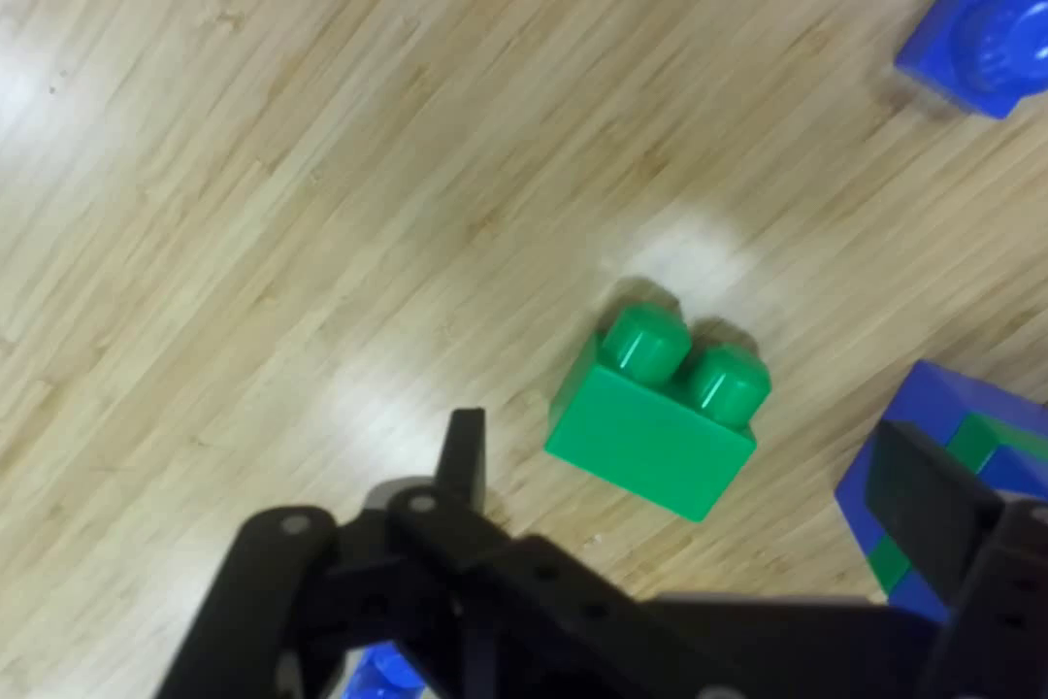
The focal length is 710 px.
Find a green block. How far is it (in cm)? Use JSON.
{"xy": [652, 411], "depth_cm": 23.4}
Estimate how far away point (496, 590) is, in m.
0.088
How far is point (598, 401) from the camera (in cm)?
23.6
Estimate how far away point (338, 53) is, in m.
0.228
